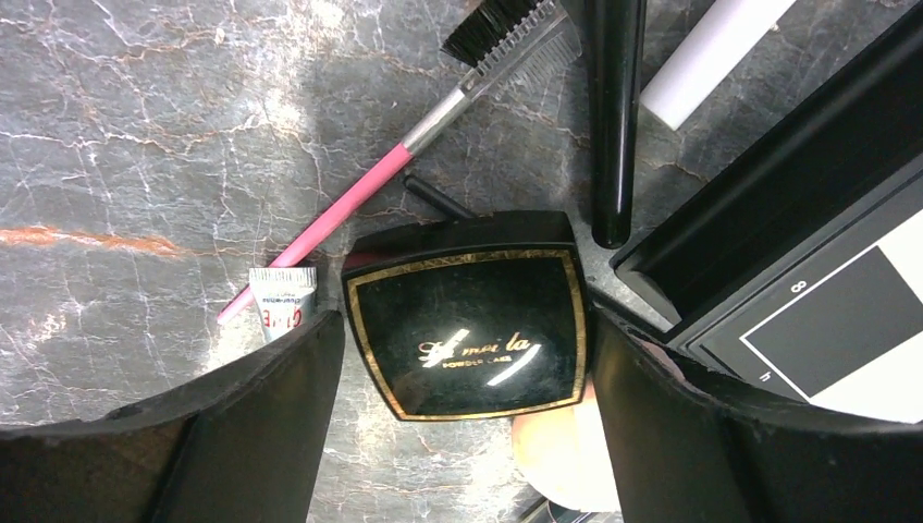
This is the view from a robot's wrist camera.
Prompt: How wide do my fingers need to spread to hold the black square compact at <466, 288>?
Response: 62 mm

